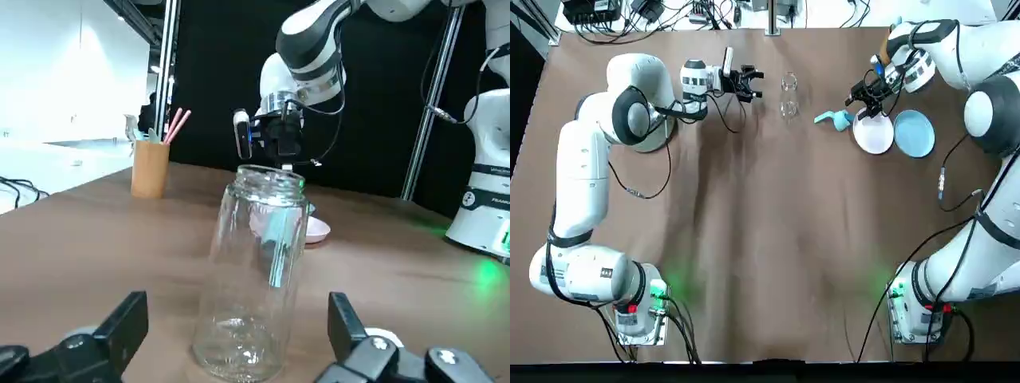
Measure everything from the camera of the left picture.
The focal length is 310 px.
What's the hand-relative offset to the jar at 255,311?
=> 0.6 centimeters to the right; 5.7 centimeters down; 9.3 centimeters forward.
